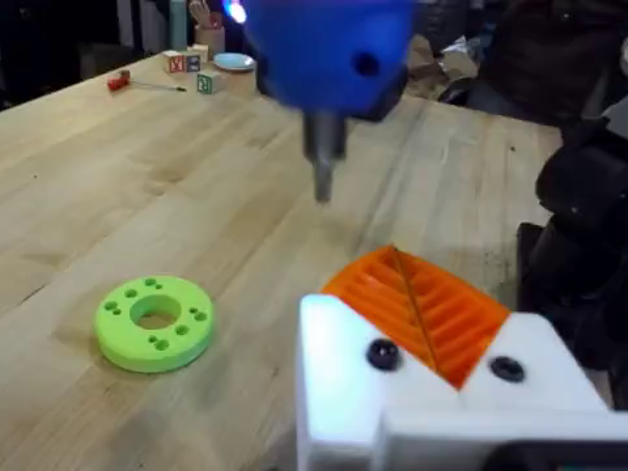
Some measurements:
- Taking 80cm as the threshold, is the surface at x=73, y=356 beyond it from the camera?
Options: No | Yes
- No
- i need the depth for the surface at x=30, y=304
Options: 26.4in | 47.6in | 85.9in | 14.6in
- 14.6in
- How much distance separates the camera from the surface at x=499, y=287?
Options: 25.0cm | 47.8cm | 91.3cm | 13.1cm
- 47.8cm
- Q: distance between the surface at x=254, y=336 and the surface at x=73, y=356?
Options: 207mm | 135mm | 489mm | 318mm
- 135mm
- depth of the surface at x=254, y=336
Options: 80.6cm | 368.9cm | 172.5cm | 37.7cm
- 37.7cm
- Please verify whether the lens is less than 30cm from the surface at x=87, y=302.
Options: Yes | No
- No
